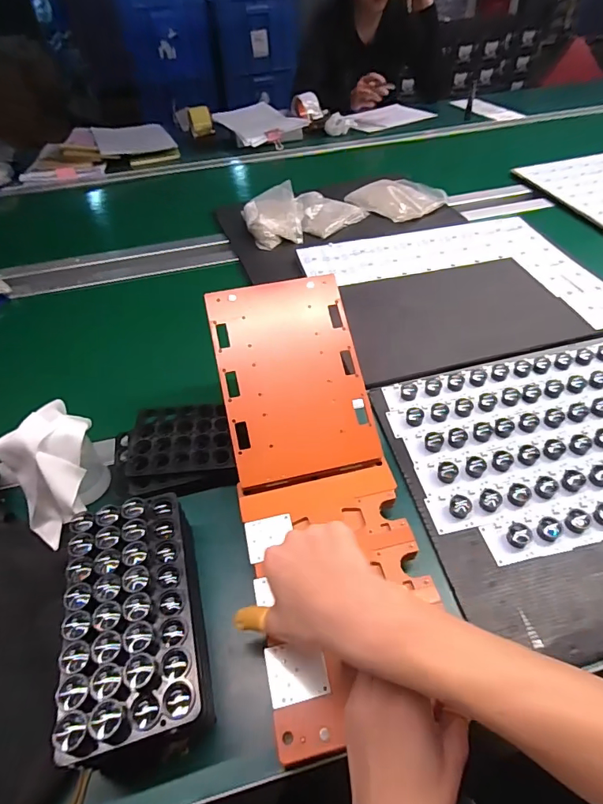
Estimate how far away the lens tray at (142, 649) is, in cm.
39.3
